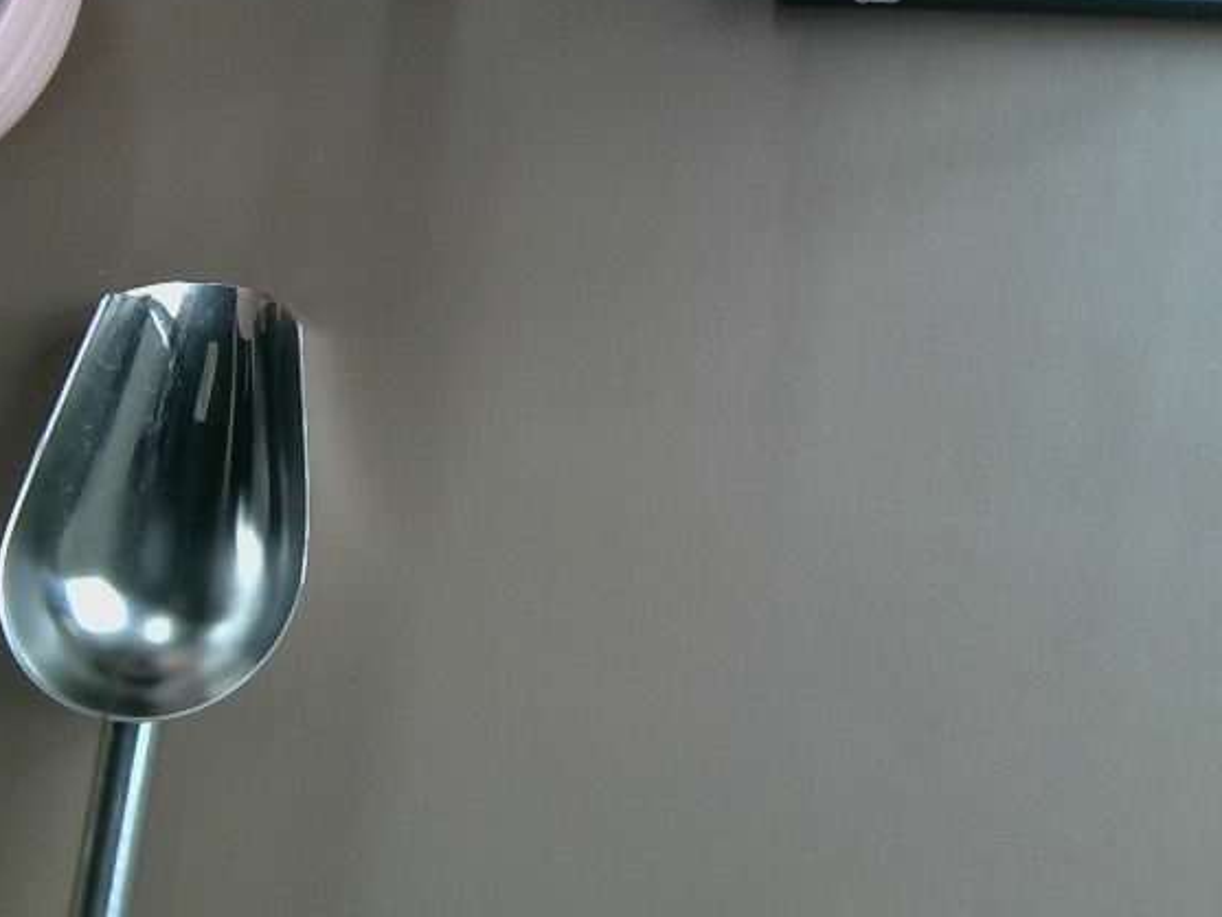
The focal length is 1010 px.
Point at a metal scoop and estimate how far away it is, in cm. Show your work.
Pixel: (159, 501)
Edge pixels: (3, 541), (275, 647)
Size in the image = sqrt((275 - 3)^2 + (647 - 541)^2) = 292 px
True size ≈ 9.6 cm
Depth = focal length * true size / size in the image = 1010 * 9.6 / 292 = 33.2 cm
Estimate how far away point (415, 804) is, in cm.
36.4
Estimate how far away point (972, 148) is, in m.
0.376
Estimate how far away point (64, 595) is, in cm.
33.7
